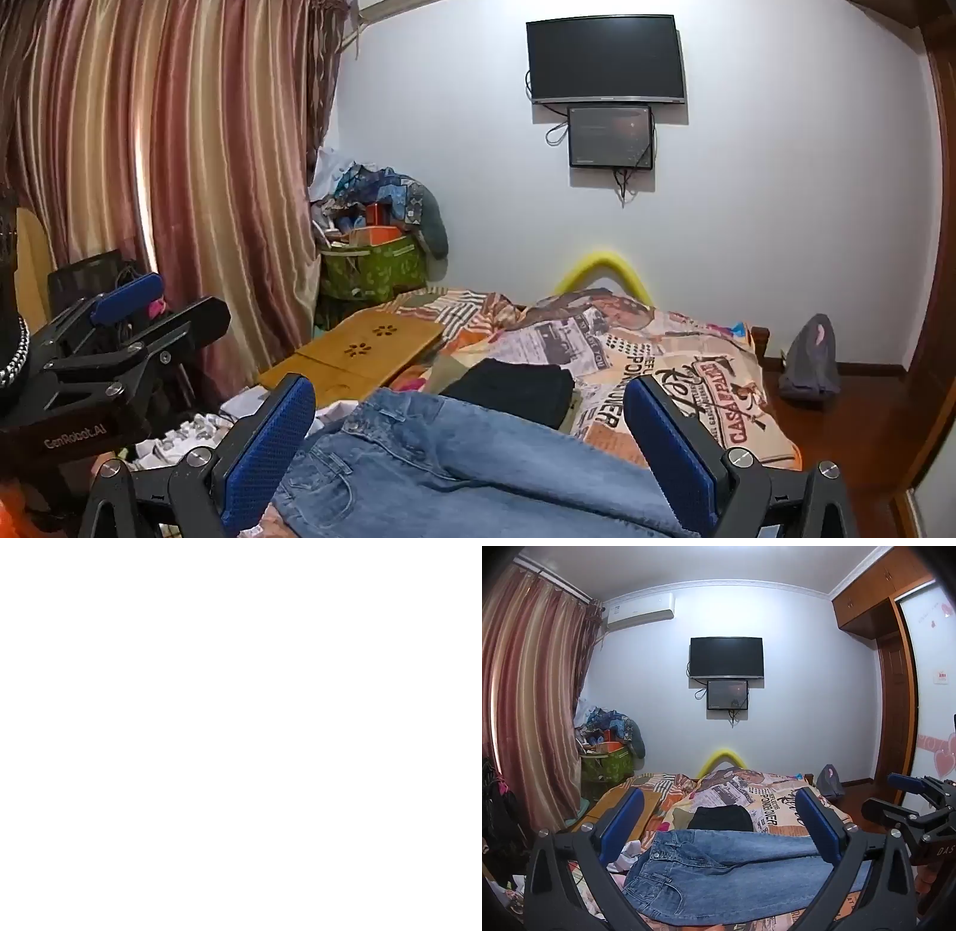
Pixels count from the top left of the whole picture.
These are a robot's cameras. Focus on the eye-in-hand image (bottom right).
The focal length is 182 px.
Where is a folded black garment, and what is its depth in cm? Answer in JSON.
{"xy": [721, 818], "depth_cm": 66.0}
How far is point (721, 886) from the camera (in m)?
0.316
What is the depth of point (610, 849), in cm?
6.7
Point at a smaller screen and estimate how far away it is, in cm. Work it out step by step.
Position in the image: (727, 695)
Opposite edges: (707, 695), (747, 695)
Span in the image = 747 - 707 = 40 px
Physical span ~ 39.2 cm
Depth = focal length * physical span / span in the image = 182 * 39.2 / 40 = 178.4 cm
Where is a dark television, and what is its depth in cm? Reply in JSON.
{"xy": [726, 657], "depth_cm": 167.5}
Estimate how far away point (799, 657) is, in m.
1.693
